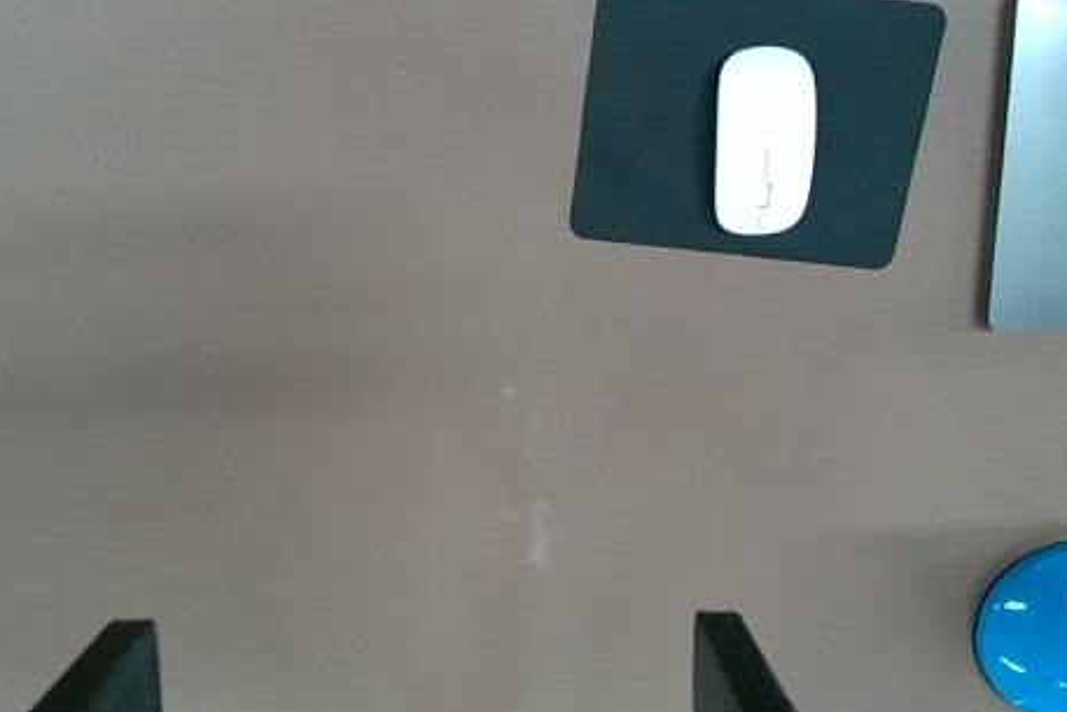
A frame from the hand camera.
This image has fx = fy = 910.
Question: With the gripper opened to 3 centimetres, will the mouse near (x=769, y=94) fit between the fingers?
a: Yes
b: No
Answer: b

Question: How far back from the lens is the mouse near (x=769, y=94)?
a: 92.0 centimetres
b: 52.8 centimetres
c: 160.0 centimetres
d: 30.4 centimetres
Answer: b

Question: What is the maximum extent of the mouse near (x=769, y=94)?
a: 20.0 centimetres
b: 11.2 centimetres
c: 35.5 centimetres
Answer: b

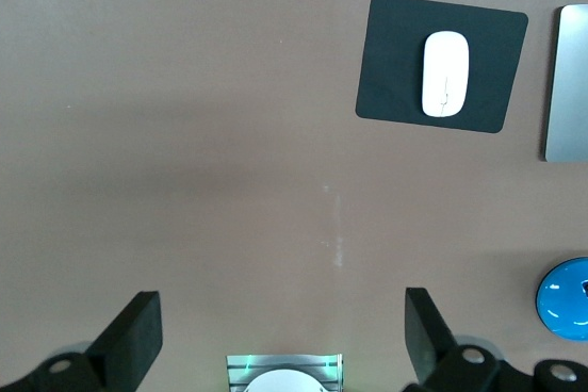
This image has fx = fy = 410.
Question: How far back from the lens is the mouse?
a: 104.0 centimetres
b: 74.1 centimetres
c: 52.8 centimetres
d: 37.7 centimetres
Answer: c

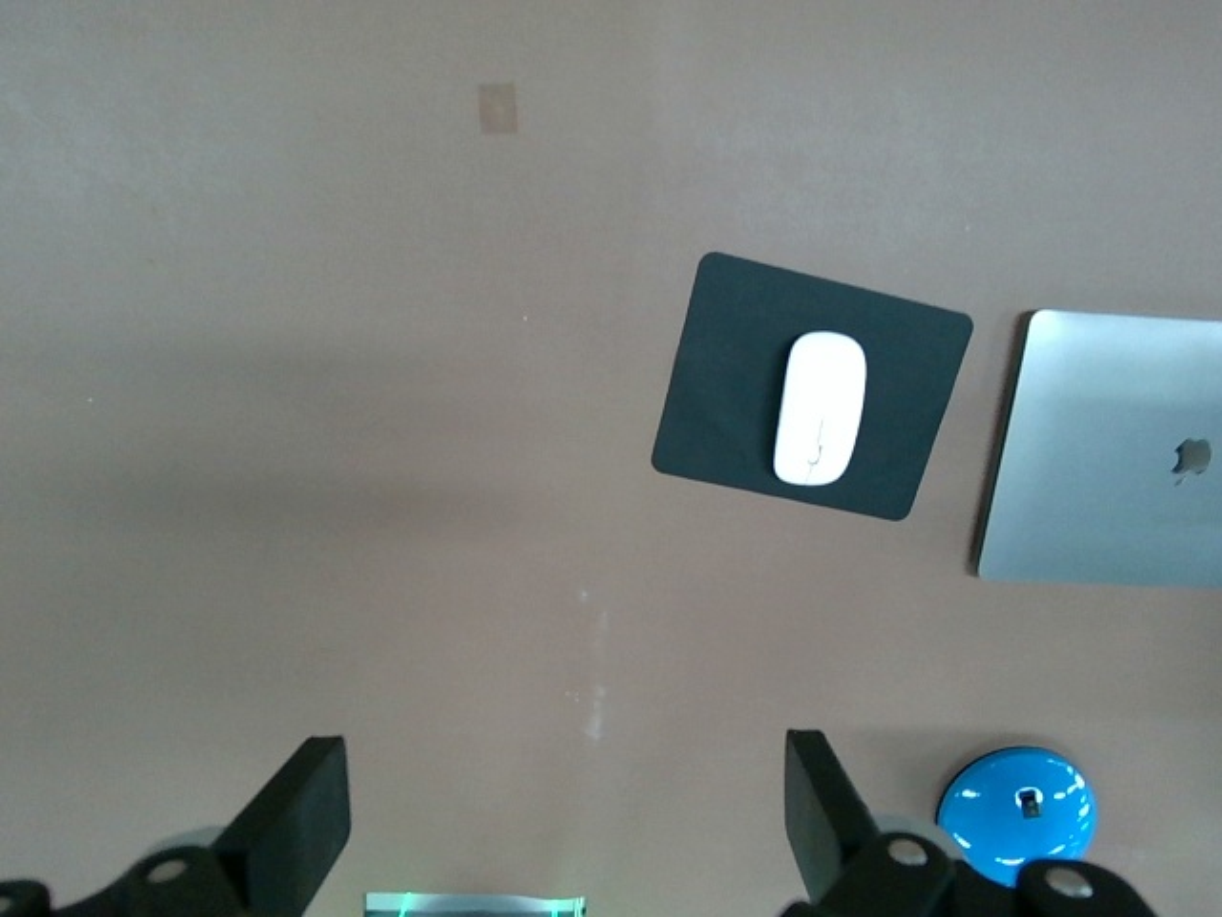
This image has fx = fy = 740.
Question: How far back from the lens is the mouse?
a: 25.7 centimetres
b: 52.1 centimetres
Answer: b

